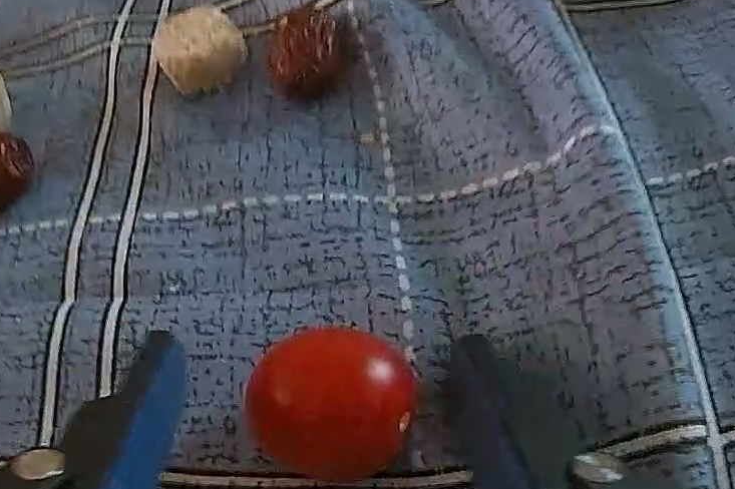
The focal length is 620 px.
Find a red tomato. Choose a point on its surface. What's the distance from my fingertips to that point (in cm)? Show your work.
Where the fingertips would meet: at (317, 354), depth ~ 12.9 cm
Red tomato: at (330, 401), depth ~ 10.1 cm
Ahead = object depth - fingertip depth = 10.1 - 12.9 = -2.8 cm
Right of the fingertips ~ 0.2 cm
Down from the fingertips ~ 0.0 cm
Distance = sqrt(ahead**2 + right**2 + down**2) = sqrt((-2.8)**2 + 0.2**2 + 0.0**2) = 2.8 cm
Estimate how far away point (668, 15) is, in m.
0.173
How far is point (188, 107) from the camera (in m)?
0.181
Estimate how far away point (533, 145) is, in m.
0.143
